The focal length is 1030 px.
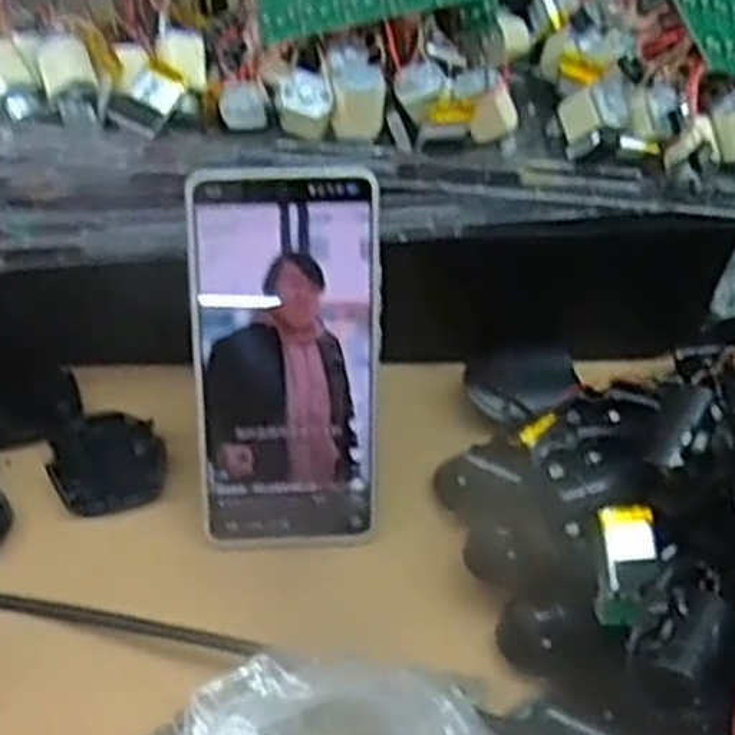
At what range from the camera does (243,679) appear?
377mm

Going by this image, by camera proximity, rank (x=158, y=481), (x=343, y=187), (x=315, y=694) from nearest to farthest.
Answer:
1. (x=315, y=694)
2. (x=343, y=187)
3. (x=158, y=481)

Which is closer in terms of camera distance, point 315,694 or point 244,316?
point 315,694

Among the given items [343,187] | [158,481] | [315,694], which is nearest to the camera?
[315,694]

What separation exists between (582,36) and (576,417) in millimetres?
164

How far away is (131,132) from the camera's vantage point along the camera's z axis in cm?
42.4

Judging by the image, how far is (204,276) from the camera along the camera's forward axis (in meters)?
0.427

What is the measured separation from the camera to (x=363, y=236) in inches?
16.97

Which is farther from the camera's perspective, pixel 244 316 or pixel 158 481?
pixel 158 481

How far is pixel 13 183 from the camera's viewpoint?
434mm

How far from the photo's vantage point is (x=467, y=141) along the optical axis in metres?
0.442

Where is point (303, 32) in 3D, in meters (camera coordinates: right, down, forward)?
(-0.026, -0.134, 0.419)

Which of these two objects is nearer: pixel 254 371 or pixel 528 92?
pixel 254 371

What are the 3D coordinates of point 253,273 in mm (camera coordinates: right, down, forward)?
(-48, -39, 429)

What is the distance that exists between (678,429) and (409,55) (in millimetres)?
182

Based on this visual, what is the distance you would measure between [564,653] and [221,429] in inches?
6.77

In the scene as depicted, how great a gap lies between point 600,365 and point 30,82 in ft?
1.088

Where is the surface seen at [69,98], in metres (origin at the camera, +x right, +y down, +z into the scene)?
(-0.121, -0.109, 0.420)

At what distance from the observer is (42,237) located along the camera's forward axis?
43.7cm

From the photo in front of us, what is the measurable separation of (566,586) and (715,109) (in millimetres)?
210

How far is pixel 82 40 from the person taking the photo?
43.0 centimetres

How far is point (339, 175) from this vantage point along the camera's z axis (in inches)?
16.62

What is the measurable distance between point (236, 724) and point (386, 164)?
23.2 centimetres
